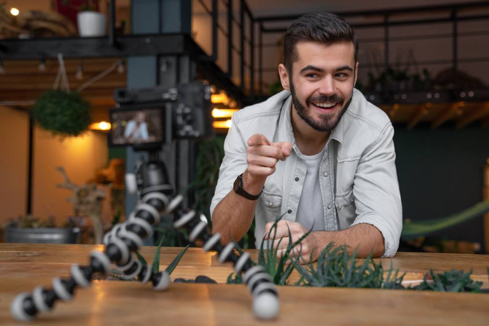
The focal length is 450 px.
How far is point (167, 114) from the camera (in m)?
0.539
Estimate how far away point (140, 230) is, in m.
0.509
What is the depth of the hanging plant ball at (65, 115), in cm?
265.0
